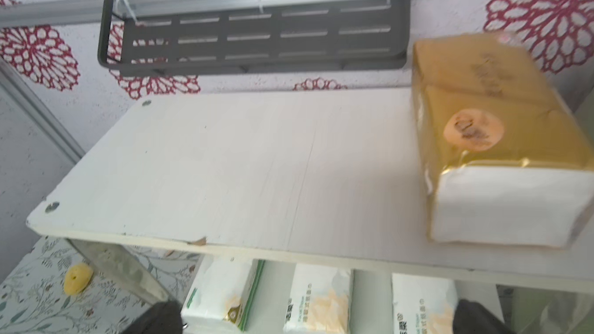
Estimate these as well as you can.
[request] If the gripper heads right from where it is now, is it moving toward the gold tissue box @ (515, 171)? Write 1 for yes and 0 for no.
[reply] 1
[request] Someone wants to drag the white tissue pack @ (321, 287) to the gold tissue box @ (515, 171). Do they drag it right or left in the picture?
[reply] right
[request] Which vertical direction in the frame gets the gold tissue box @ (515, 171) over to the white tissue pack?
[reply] down
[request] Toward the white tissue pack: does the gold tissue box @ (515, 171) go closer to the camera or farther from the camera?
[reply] farther
